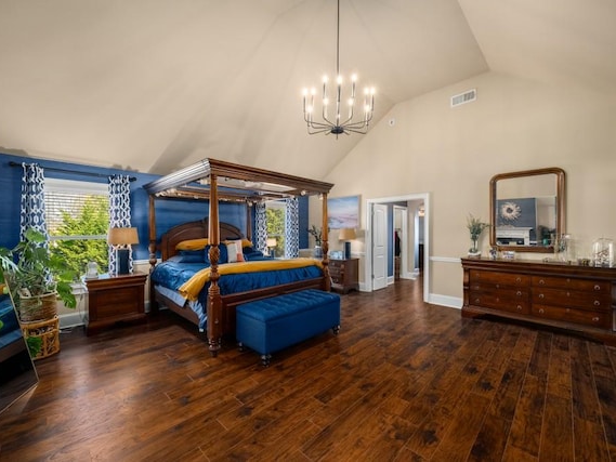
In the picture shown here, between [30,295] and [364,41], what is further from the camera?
[364,41]

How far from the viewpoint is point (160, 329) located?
12.4 ft

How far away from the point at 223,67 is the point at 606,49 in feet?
13.4

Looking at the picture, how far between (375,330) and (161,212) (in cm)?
413

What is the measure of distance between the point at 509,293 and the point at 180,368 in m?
4.42

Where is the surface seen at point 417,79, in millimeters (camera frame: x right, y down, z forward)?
(1885, -2616, 4644)

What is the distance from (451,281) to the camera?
4.86m

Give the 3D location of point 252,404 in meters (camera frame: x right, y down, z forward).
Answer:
(-0.44, 1.39, 2.15)

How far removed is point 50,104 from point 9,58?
560 mm

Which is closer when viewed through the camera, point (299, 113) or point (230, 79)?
point (230, 79)

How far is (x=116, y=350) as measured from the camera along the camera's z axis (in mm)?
3106

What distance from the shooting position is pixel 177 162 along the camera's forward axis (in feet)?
15.4

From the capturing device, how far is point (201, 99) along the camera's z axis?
12.4 feet

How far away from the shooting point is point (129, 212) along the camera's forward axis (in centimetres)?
429

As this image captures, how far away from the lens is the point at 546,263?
144 inches

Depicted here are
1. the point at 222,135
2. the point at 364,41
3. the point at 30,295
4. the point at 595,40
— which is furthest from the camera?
the point at 222,135

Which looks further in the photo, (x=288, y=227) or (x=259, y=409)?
(x=288, y=227)

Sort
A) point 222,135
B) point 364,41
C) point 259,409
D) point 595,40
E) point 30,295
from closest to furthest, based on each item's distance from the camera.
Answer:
1. point 259,409
2. point 595,40
3. point 30,295
4. point 364,41
5. point 222,135

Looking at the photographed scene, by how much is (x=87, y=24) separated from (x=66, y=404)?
11.1 ft

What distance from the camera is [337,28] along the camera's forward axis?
3402 mm

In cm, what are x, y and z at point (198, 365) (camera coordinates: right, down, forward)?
(-113, 139, 277)

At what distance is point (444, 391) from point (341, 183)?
4.95 m

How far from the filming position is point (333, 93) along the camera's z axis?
475cm
